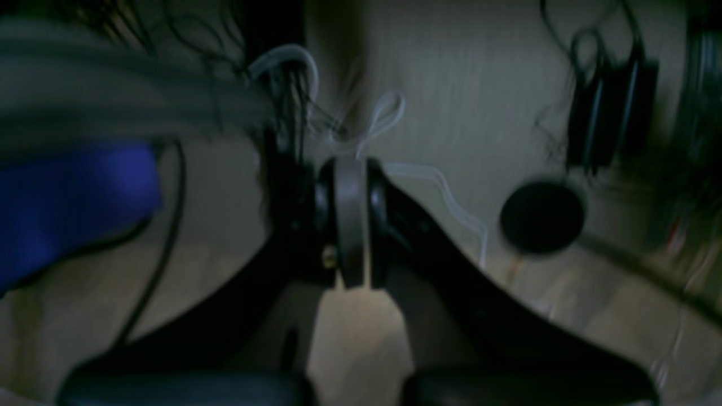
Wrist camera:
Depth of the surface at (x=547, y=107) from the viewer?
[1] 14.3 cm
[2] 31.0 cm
2
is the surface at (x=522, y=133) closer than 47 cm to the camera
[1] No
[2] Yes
2
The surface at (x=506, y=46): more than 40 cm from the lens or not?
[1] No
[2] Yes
1
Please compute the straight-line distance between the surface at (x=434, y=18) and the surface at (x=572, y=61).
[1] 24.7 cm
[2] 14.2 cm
2
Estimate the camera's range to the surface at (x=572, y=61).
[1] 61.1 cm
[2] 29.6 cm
2
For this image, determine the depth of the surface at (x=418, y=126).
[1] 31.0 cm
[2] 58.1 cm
1
